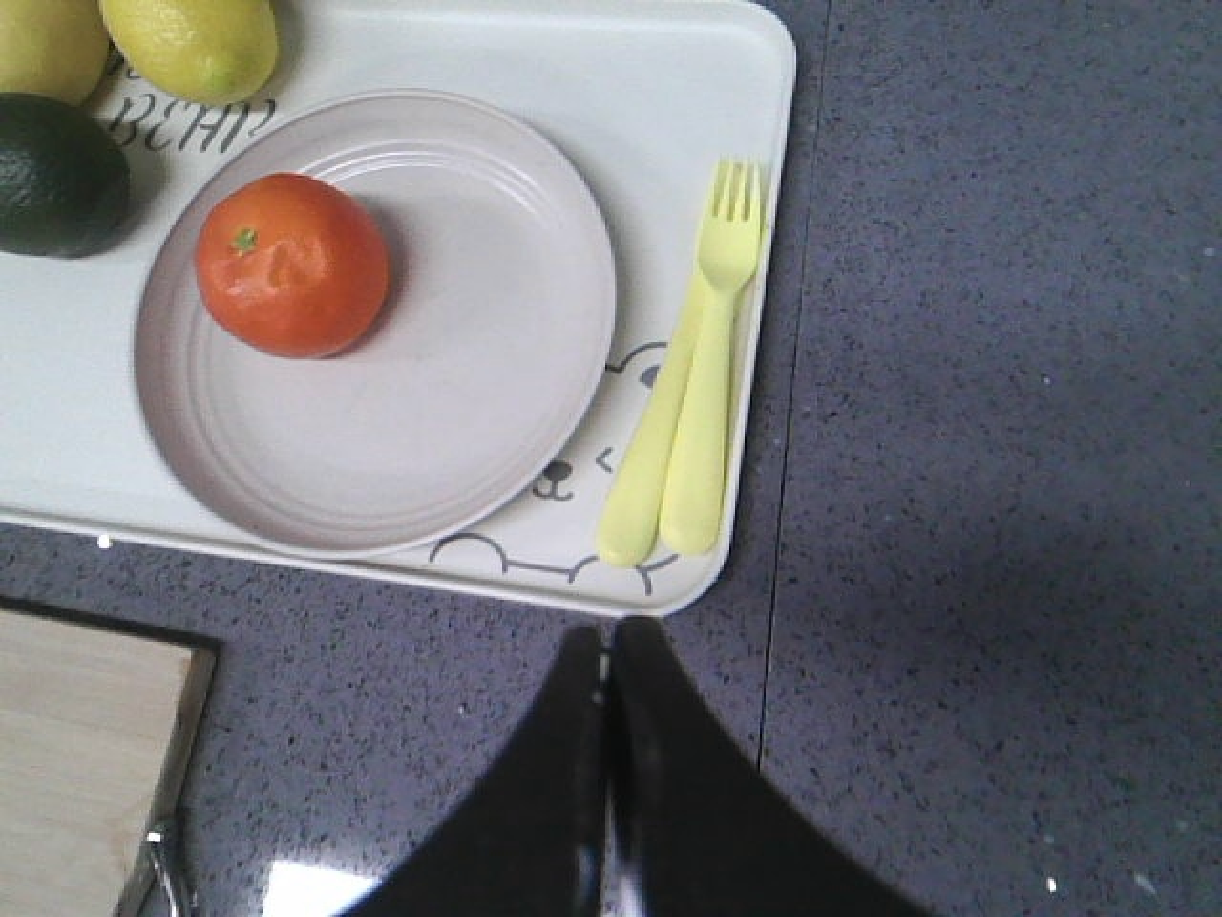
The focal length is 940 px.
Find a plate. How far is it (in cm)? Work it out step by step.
Position in the image: (371, 449)
Edges: (169, 463), (585, 185)
Size in the image = √((585 - 169)² + (463 - 185)²) = 500 px
Physical size ≈ 19.7 cm
Depth = focal length · physical size / size in the image = 940 · 19.7 / 500 = 37.0 cm
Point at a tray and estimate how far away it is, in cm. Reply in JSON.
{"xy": [631, 85], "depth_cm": 41.2}
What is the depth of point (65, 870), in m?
0.339
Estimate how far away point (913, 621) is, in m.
0.336
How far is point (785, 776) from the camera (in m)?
0.328
